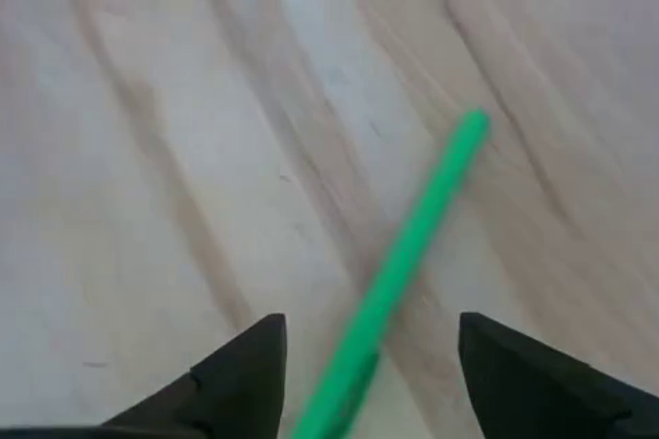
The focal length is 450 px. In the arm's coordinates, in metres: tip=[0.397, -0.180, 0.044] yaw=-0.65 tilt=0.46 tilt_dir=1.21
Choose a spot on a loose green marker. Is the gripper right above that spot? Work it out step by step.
Loose green marker: at (391, 287)
Going straight down, the gripper lands at: (375, 318)
Offset right in the picture: about 0.005 m
Offset up in the picture: about 0.010 m
Picture right, in the arm's axes = (cos(yaw), sin(yaw)) = (cos(-0.65), sin(-0.65)) = (0.796, -0.605)
Picture up, in the arm's axes = (-sin(yaw), cos(yaw)) = (0.605, 0.796)
Move = offset right * picture right + offset up * picture up = 0.005 * (0.796, -0.605) + 0.010 * (0.605, 0.796) = (0.010, 0.005) m
New position = tip + move = (0.397, -0.180) + (0.010, 0.005) = (0.407, -0.175) m
Distance to move = sqrt(0.010^2 + 0.005^2) = 0.011 m
Lined up (within 0.02 m)? 0.011 < 0.02, so yes
